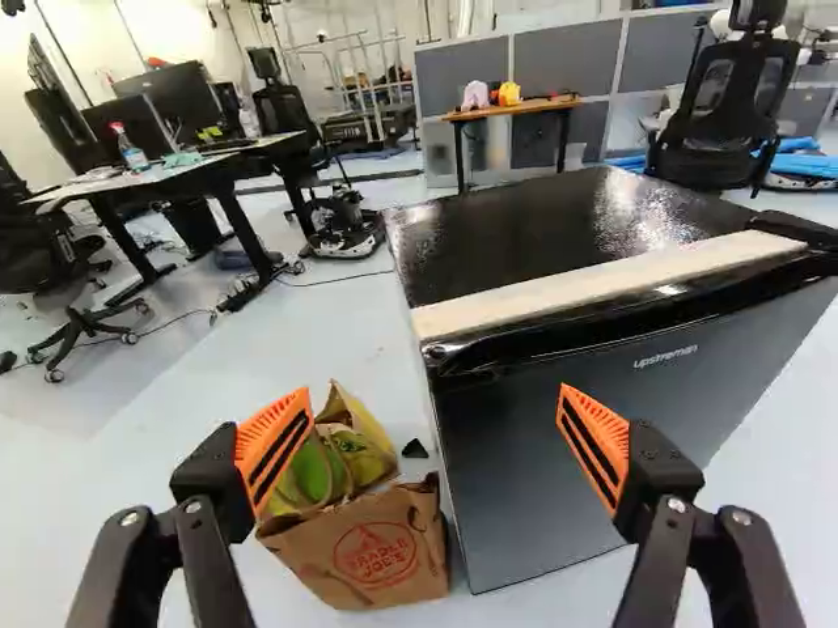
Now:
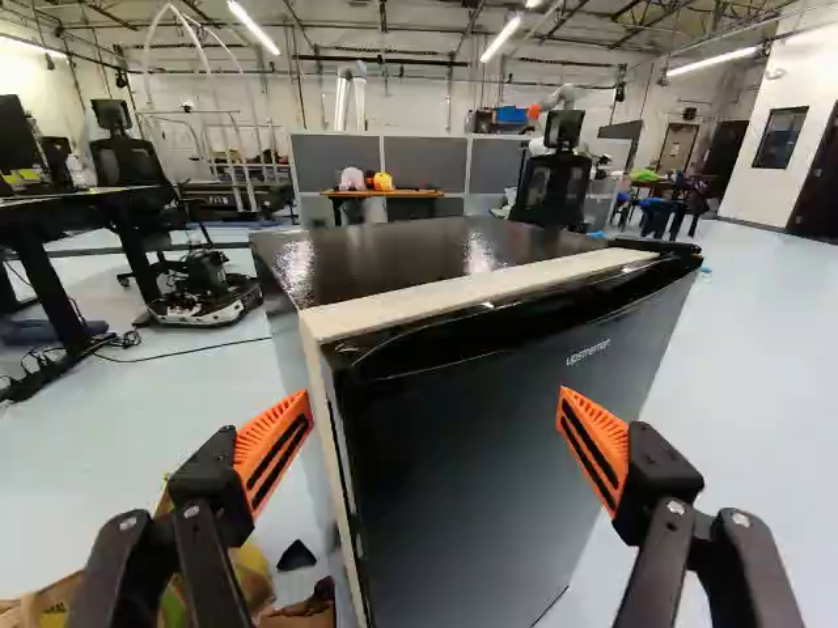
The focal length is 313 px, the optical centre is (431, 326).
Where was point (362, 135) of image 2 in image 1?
[488, 37]
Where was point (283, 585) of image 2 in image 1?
[406, 466]
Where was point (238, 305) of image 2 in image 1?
[371, 240]
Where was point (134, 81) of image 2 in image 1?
[275, 14]
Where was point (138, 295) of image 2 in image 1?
[299, 229]
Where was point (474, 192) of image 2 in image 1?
[624, 92]
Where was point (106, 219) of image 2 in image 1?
[272, 164]
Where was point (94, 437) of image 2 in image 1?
[283, 342]
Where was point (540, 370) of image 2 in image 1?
[609, 369]
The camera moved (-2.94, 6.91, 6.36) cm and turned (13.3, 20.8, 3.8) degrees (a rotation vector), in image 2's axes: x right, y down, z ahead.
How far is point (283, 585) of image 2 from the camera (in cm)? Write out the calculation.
Same point in image 1: (406, 466)
Lens distortion: small
Corrected for the turn = (406, 466) rotated by (-13.3, -20.8, -3.8) degrees = (283, 594)
Disparity in y = 594 - 585 = 9 px, too small to triangulate
Estimated depth ~ 71.7 cm
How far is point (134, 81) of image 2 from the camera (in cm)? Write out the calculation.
Same point in image 1: (275, 14)
Lens distortion: too large to triangulate
Estimated depth ~ 517.4 cm
